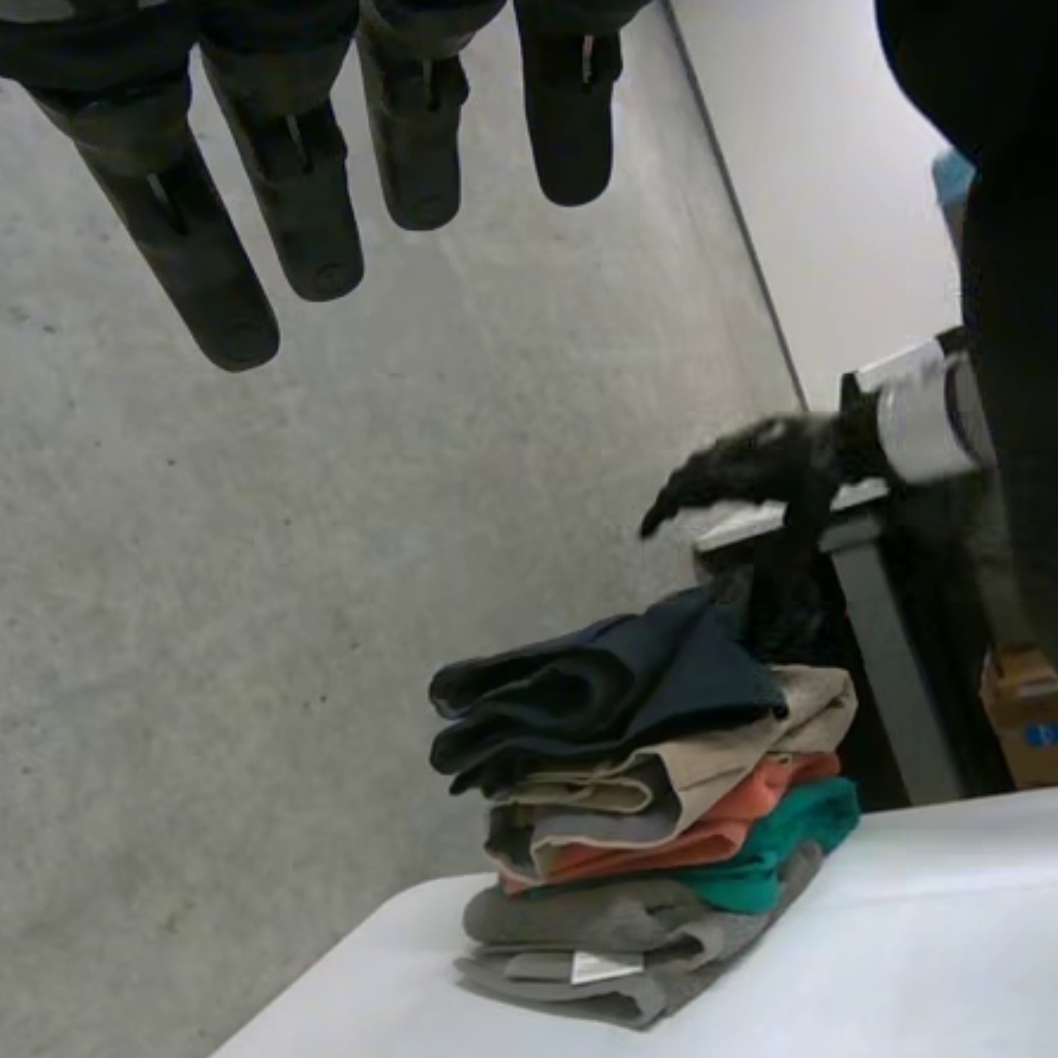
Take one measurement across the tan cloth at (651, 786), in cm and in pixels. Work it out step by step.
True size ≈ 27.9 cm
Edges: (492, 857), (855, 696)
Size in the image = √((855 − 492)² + (857 − 696)²) = 397 px
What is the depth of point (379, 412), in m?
1.110
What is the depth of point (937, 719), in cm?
166.6
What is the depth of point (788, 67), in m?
2.502
